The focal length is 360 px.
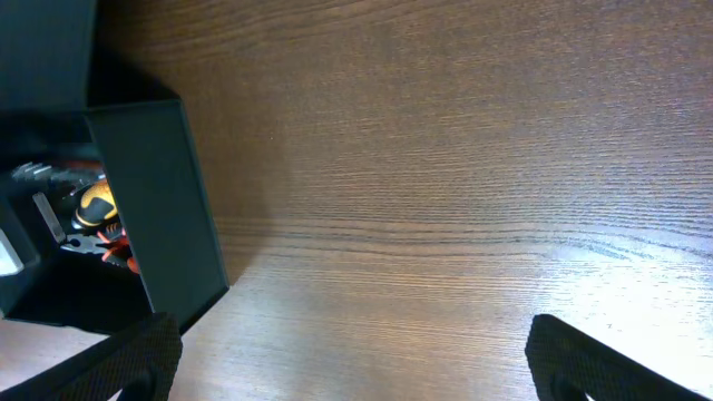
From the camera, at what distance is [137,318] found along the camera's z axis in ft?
1.026

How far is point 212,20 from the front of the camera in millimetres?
261

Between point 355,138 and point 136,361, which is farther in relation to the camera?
point 355,138

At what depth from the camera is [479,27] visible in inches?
8.48

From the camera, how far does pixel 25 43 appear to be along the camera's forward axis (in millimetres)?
232

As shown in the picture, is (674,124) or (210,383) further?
(210,383)

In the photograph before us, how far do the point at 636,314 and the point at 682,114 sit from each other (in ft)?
0.451

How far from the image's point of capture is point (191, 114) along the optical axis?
0.964ft

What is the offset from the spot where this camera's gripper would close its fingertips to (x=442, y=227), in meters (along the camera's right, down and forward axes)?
(0.066, -0.014, 0.172)

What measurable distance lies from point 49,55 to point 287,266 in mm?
223

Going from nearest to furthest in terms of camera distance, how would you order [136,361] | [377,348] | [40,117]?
[136,361] < [40,117] < [377,348]

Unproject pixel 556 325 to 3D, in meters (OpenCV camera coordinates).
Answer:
(0.047, 0.030, 0.084)

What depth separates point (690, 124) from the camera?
20.3 cm

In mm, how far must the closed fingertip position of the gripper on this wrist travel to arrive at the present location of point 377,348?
253

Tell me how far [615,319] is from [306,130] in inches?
10.26

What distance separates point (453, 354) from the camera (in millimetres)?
305

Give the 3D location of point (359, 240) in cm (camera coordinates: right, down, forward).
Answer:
(0.5, 3.3, 29.2)

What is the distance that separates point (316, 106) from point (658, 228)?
239mm

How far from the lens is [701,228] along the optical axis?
8.65 inches

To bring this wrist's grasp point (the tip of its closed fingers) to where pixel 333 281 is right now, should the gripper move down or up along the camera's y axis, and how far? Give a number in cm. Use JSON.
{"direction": "down", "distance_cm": 3.6}

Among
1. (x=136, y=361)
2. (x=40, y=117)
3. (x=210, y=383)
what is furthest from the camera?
(x=210, y=383)

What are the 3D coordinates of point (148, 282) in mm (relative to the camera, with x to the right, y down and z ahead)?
(-150, 61, 263)

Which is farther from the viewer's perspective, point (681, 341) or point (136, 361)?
point (681, 341)

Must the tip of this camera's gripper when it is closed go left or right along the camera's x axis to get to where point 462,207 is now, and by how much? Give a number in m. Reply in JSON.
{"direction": "right", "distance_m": 0.078}

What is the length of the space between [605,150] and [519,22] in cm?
9.4

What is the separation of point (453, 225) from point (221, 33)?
0.724 feet

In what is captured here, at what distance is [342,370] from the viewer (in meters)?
0.349
